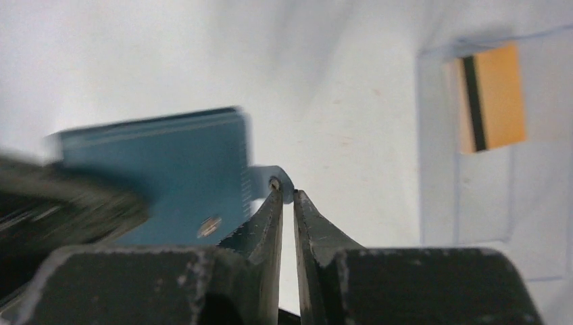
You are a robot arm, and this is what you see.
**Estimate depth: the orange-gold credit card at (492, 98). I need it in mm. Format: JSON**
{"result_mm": 253}

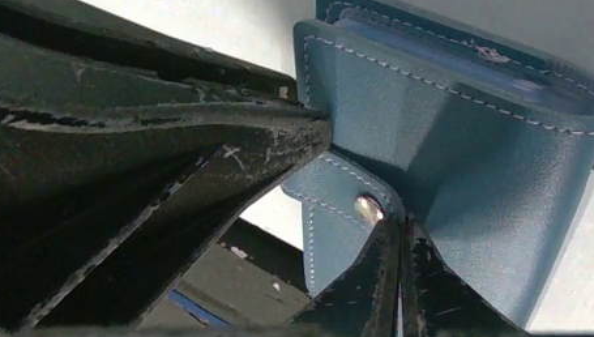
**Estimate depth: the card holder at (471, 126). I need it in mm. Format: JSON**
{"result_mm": 117}

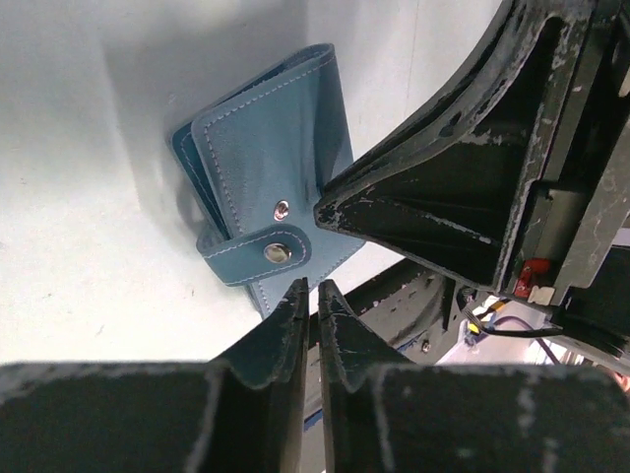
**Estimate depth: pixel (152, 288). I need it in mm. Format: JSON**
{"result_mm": 162}

